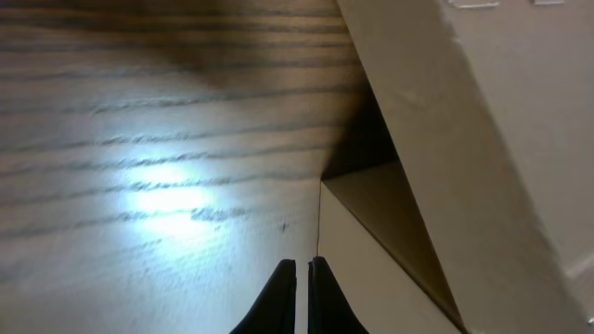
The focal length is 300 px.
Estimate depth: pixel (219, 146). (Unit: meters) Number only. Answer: 0.132
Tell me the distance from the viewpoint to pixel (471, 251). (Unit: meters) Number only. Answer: 0.083
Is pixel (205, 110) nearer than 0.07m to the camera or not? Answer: No.
